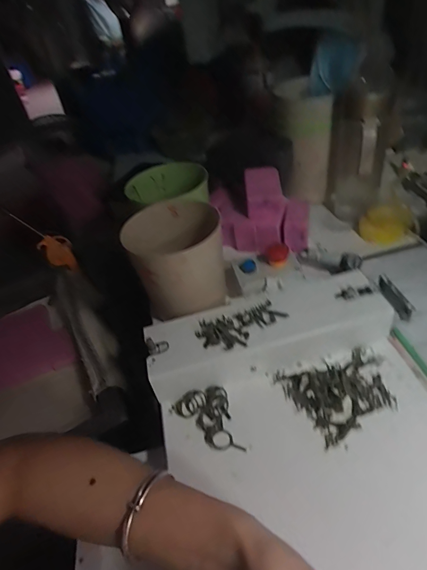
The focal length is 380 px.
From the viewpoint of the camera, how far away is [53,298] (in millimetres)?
729

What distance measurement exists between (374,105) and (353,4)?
56.7cm

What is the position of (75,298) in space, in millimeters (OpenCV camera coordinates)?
(-261, 26, 709)

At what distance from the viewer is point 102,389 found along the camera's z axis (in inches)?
19.90

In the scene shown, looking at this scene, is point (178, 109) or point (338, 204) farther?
point (178, 109)

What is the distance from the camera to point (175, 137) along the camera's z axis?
79.5cm

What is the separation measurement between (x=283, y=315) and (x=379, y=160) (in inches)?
11.72

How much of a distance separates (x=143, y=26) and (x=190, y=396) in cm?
248.0

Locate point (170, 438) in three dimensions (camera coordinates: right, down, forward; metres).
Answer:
(-0.041, 0.148, 0.363)

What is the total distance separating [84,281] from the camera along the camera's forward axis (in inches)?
28.18

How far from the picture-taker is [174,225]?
0.49m

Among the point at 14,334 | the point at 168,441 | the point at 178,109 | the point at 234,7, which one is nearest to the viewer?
the point at 168,441

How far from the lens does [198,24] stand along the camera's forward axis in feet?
2.84

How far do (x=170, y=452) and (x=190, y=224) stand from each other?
0.876ft

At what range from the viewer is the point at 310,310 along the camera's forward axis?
0.40 m

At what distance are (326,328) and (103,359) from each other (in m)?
0.33

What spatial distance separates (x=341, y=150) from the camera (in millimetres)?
561

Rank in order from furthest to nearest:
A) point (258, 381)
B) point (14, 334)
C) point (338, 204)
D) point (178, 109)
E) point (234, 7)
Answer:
point (178, 109) → point (234, 7) → point (14, 334) → point (338, 204) → point (258, 381)

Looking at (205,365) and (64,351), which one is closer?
(205,365)

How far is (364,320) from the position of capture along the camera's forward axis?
378 mm

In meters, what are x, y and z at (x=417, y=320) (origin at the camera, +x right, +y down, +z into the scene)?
(0.221, 0.039, 0.407)

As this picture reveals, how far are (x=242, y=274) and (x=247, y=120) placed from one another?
0.50m

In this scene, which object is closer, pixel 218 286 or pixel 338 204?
pixel 218 286
